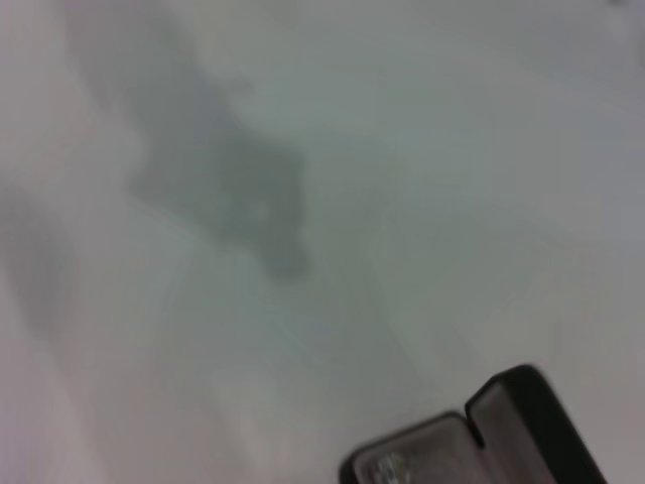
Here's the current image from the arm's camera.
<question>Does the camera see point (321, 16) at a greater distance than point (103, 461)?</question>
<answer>yes</answer>
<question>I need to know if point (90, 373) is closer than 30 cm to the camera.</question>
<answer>yes</answer>
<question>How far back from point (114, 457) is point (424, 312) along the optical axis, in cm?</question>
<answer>9.5 cm</answer>
